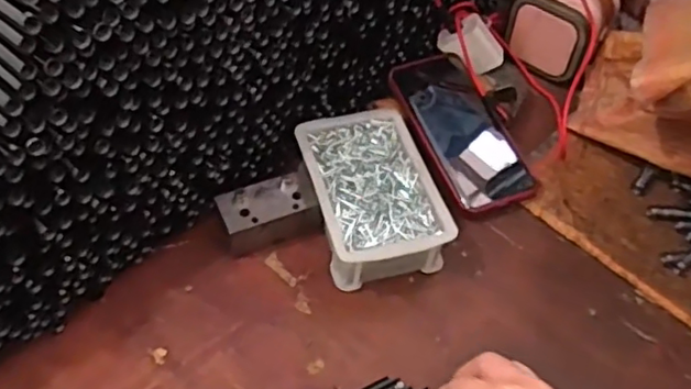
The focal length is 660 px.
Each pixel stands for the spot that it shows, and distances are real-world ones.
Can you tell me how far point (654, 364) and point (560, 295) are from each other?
0.276ft

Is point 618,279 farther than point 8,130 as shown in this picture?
Yes

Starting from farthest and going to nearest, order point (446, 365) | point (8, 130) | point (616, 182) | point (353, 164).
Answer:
point (616, 182) → point (353, 164) → point (446, 365) → point (8, 130)

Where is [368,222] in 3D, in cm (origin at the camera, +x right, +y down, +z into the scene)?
(1.7, 2.2, 51.4)

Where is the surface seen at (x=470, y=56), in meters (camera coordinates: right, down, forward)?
(0.122, -0.134, 0.647)

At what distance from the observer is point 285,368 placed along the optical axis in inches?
19.09

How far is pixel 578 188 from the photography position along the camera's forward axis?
0.60 m

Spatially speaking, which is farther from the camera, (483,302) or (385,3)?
(385,3)

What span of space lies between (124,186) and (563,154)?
394mm

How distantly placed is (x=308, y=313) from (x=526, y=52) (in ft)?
1.19

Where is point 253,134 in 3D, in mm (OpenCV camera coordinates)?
(-76, -50, 551)

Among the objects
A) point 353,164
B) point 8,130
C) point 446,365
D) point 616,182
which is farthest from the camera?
point 616,182

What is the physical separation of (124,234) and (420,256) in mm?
232

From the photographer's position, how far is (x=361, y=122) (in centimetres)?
58.3

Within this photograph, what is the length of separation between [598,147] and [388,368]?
0.30m

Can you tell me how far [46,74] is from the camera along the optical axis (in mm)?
397

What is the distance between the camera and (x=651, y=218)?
1.908ft

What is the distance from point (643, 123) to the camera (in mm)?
618

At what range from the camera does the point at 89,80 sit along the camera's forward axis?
42.2 cm

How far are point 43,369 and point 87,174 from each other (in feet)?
0.48

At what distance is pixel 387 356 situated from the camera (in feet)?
1.63

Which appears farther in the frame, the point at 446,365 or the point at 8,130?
the point at 446,365

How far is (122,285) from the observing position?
52.0cm
